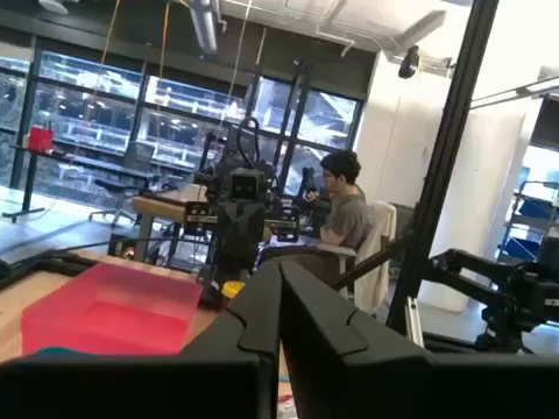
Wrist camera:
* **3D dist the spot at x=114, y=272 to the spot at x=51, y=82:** 4.51 m
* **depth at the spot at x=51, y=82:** 4.15 m
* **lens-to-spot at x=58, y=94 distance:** 4.17 m
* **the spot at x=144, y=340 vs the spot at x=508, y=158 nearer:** The spot at x=144, y=340
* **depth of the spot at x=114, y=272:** 0.65 m
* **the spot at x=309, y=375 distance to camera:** 0.08 m
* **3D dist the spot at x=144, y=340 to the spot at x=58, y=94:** 4.60 m
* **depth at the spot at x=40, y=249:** 2.94 m
